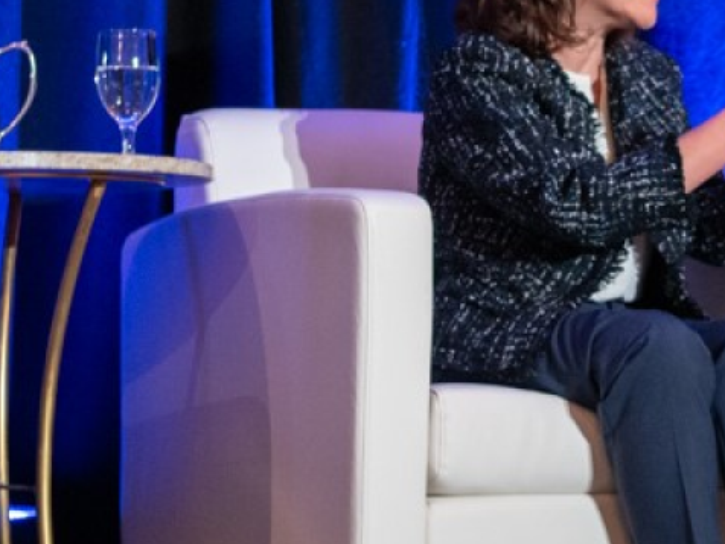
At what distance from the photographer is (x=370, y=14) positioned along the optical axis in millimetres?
3808

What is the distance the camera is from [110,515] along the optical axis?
3.73m

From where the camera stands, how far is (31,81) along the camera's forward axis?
330 cm

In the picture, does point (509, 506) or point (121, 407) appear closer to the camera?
point (509, 506)

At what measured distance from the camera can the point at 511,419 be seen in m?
2.77

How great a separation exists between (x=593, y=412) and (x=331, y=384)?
0.29 meters

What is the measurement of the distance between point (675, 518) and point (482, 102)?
0.50 metres

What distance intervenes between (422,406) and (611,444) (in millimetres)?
211

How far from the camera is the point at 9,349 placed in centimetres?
354

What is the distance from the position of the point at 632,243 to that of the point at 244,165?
52 cm

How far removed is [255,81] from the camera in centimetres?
372

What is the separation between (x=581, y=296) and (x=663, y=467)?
28 centimetres

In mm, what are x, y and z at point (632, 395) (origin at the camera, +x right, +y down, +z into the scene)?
(281, 128, 2736)

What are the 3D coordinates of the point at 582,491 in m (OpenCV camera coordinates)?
(0.23, 0.23, 2.81)

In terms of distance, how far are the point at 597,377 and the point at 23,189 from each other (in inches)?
41.3

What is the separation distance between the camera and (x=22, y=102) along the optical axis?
3.57m

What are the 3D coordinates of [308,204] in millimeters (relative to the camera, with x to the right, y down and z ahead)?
(-57, -71, 2786)

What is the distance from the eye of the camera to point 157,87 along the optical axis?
3220 millimetres

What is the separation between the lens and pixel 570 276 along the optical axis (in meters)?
2.92
